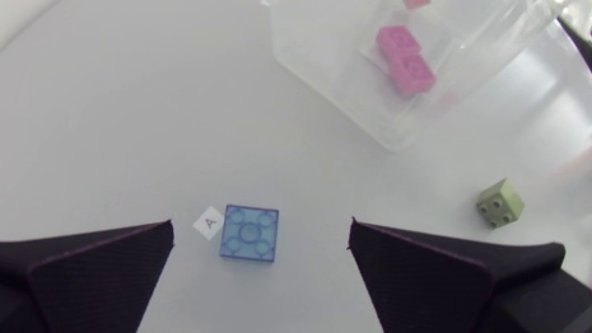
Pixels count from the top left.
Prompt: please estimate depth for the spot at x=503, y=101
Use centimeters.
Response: About 27.0 cm

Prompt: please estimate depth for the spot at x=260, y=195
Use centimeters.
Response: About 18.9 cm

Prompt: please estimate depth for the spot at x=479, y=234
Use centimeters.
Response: About 20.1 cm

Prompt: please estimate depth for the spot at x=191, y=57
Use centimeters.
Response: About 22.6 cm

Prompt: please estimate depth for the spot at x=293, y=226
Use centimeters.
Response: About 18.4 cm

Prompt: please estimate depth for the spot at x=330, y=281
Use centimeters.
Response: About 17.4 cm

